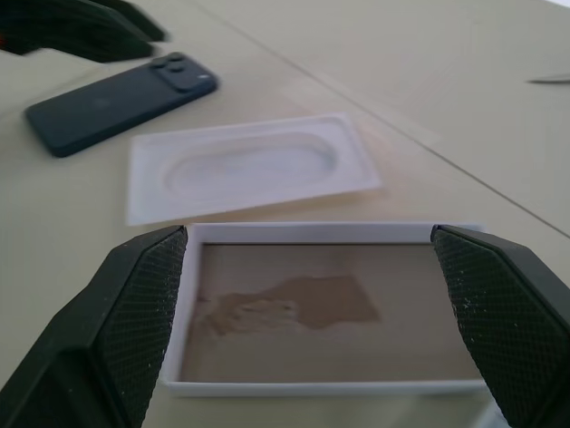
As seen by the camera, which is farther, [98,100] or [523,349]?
[98,100]

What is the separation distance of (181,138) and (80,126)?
3.26 inches

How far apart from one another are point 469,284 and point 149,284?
7.1 cm

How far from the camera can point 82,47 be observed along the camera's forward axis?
8.74 inches

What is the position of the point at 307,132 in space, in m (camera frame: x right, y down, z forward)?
(0.019, -0.069, 0.304)

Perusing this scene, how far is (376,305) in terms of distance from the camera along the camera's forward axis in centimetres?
19.6

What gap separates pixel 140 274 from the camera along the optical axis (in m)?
0.068

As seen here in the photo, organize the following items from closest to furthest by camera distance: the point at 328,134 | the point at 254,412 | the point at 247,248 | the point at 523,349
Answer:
1. the point at 523,349
2. the point at 254,412
3. the point at 247,248
4. the point at 328,134

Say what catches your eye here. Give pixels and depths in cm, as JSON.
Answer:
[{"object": "phone", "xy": [117, 103], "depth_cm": 31.2}]

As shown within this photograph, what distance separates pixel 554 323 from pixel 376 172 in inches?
8.72

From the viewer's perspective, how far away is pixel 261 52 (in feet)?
1.317

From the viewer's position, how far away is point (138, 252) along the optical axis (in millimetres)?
73

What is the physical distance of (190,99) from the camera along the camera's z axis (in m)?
0.331

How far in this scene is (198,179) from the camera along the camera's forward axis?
0.872ft

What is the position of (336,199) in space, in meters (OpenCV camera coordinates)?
(0.036, -0.010, 0.254)

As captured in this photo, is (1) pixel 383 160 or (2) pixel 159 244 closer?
(2) pixel 159 244

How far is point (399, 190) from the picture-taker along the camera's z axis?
0.261 metres

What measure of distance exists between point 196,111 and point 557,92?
0.349 meters
